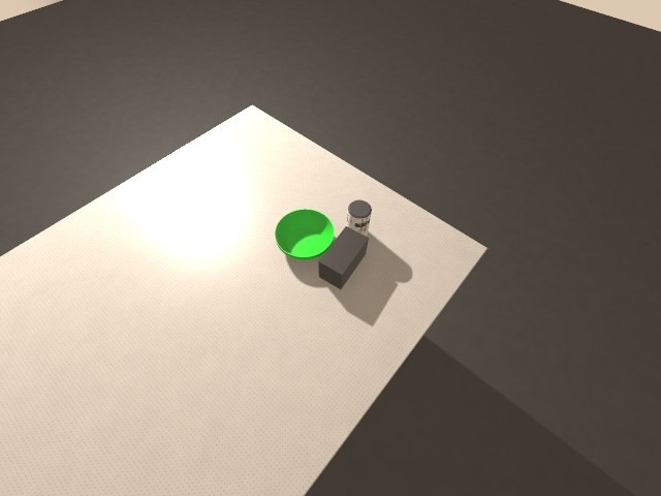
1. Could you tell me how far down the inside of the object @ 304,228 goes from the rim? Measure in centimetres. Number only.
5.2
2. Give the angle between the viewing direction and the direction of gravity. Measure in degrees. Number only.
33
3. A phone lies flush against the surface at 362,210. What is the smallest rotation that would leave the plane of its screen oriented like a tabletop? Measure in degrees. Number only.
1
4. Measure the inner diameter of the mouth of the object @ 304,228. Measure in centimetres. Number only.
16.7
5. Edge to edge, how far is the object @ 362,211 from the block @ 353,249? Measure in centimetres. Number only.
1.7
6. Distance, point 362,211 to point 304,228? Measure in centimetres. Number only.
20.6
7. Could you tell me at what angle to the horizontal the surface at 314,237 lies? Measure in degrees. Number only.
1
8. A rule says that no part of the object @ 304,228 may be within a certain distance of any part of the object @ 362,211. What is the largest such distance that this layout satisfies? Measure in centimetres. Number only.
4.1
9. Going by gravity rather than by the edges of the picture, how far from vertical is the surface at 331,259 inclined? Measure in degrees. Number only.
90
